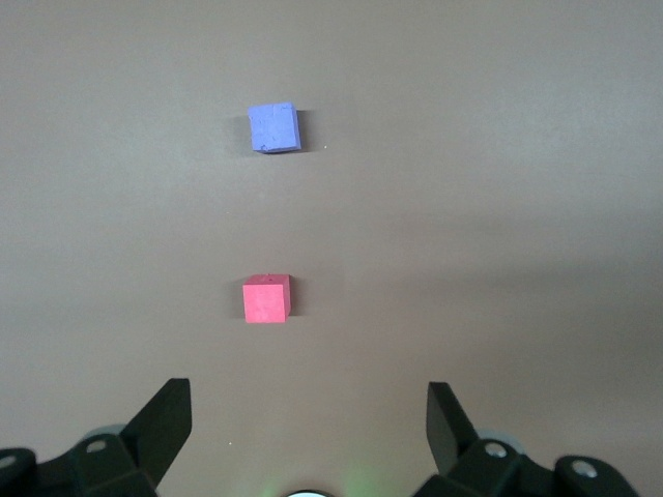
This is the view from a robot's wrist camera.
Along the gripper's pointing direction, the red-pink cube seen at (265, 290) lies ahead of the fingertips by 423 millimeters.
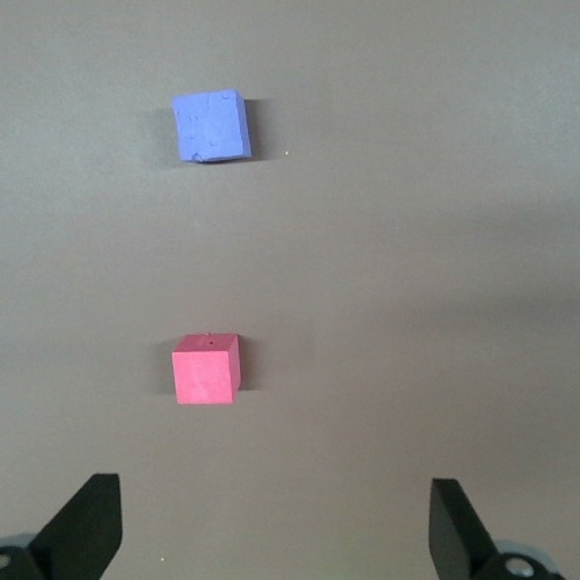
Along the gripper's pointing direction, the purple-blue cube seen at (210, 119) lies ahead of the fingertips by 343 millimeters.
